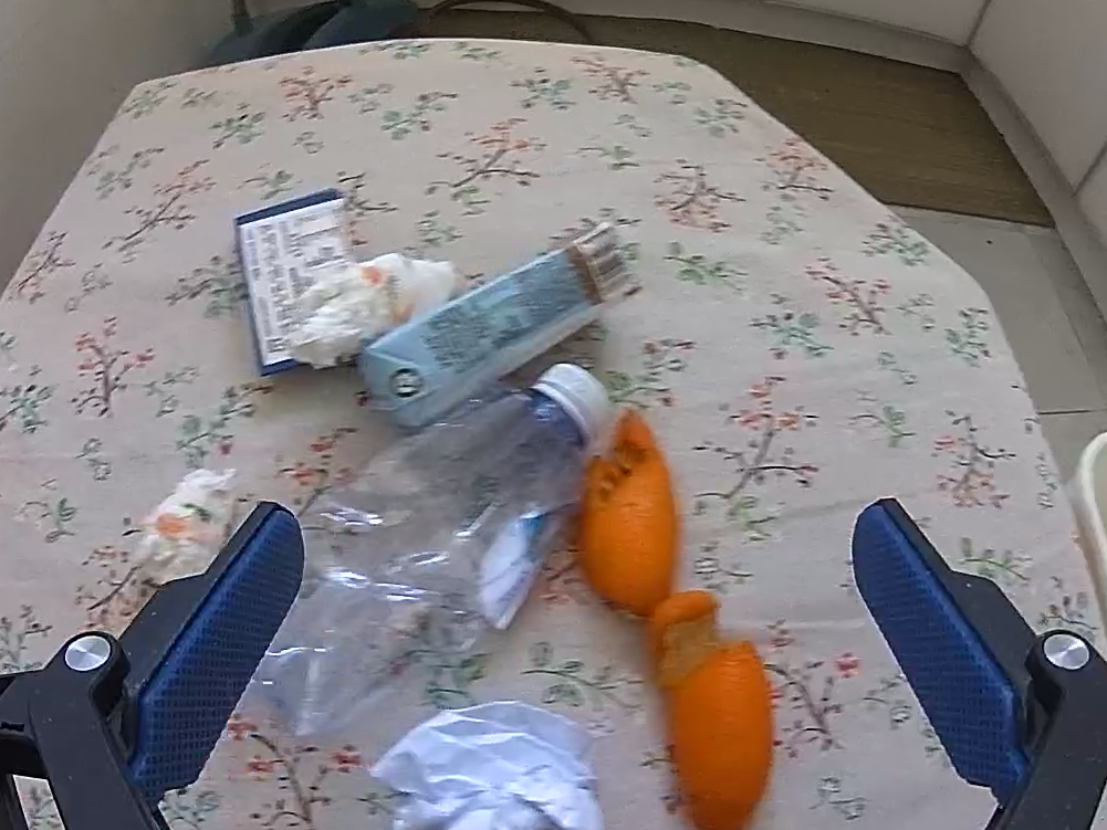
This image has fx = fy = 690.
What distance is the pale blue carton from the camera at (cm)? 26.8 cm
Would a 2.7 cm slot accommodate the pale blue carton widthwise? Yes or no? no
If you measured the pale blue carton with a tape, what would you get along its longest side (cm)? 12.3 cm
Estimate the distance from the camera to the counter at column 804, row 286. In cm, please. 36.9 cm
